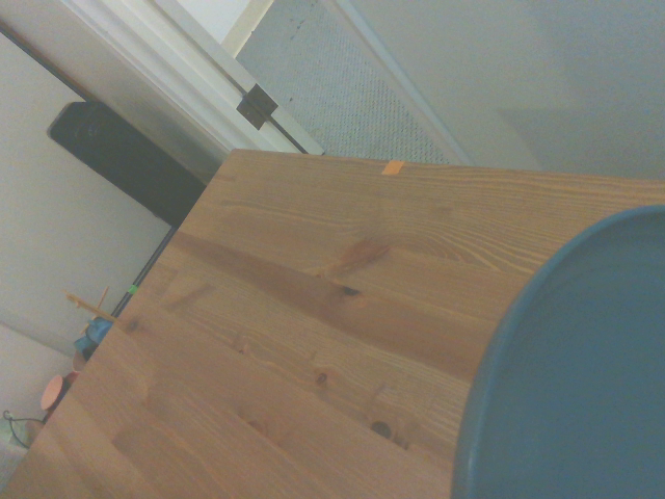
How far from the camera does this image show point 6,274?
207.5cm

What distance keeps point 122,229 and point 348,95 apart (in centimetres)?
94.2

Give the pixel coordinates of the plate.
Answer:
(583, 374)

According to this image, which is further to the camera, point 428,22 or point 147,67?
point 147,67

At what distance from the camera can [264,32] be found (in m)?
2.993

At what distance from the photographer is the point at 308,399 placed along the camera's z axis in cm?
49.2

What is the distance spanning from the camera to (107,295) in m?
2.288

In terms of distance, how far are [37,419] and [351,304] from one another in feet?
6.698

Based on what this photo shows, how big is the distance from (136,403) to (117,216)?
1744mm

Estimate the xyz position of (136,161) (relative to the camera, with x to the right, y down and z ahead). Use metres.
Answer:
(-0.631, -0.279, 2.035)

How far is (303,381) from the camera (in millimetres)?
507

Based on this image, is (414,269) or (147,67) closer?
(414,269)

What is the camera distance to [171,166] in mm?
2110

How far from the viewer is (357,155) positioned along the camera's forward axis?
1.960 meters

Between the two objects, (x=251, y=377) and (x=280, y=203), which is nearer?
(x=251, y=377)

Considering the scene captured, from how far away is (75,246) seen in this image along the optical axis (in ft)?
7.182

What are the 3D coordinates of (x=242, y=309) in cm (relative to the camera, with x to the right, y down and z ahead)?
(-8.9, 5.9, 61.6)

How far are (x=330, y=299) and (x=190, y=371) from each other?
0.172 meters
